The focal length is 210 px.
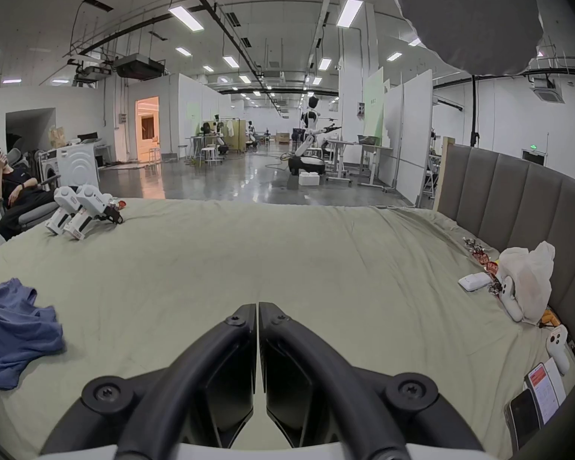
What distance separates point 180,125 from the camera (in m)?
5.507

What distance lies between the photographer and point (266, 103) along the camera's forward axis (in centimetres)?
606.4

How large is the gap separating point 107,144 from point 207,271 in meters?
7.759

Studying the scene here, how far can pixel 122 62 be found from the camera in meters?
3.479

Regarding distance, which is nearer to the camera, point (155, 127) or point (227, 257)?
point (227, 257)

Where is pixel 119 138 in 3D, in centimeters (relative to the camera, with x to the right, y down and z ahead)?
(-549.9, -298.2, 507.3)

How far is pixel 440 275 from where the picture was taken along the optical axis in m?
0.469

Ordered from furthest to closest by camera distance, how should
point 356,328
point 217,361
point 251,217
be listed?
point 251,217 > point 356,328 > point 217,361

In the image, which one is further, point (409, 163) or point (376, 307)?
point (409, 163)

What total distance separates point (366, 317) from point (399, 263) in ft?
0.775

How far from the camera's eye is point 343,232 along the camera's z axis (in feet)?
2.276

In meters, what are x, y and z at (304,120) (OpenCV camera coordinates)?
(0.349, -1.998, 3.561)

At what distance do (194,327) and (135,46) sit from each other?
7.974 m

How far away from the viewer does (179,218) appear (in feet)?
2.369

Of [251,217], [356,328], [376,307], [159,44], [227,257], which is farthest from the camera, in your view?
[159,44]

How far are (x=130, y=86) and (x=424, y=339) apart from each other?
28.460 feet

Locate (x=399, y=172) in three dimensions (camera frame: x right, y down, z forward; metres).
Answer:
(1.757, -0.845, 2.954)

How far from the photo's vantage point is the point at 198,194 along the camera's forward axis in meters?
2.870

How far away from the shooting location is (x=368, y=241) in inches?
25.16

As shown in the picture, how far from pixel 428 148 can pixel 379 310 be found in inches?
97.88

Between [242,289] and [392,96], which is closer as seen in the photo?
[242,289]

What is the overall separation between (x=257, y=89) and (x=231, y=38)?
2079mm

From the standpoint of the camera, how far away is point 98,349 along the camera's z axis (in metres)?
0.214
